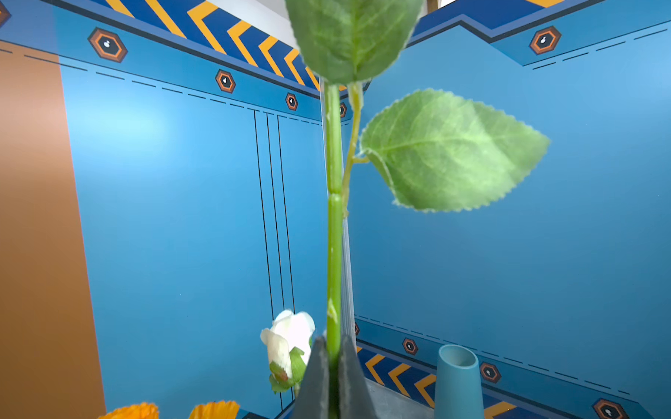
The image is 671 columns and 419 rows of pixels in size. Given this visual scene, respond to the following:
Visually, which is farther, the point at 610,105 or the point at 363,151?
the point at 610,105

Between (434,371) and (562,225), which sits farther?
(434,371)

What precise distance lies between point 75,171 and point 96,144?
0.152 ft

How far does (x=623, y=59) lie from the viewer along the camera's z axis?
42.9 centimetres

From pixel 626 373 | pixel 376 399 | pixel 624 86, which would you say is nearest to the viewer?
pixel 376 399

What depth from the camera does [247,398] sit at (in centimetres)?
57.9

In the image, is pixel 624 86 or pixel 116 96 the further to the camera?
pixel 624 86

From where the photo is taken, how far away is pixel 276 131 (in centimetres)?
65.8

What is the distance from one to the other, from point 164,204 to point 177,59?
26.1cm

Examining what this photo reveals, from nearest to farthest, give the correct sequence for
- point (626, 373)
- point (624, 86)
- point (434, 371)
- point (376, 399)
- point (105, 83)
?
point (376, 399) < point (105, 83) < point (624, 86) < point (626, 373) < point (434, 371)

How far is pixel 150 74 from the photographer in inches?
17.16

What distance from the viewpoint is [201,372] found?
0.498m

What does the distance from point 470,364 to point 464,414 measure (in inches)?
3.21

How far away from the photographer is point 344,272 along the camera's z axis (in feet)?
2.699

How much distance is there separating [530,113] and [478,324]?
1.506 ft

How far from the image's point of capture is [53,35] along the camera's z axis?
0.345m

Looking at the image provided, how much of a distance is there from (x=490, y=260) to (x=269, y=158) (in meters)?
0.582

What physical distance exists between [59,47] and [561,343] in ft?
3.273

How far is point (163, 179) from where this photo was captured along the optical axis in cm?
45.0

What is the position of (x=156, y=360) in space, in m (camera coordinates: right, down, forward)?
(-0.317, 0.250, 0.438)

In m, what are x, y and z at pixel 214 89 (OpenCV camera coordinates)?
(-0.258, -0.242, 0.528)

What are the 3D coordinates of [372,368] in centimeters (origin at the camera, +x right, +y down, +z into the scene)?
(12.0, 48.6, 81.5)

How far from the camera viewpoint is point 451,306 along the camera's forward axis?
2.116 feet
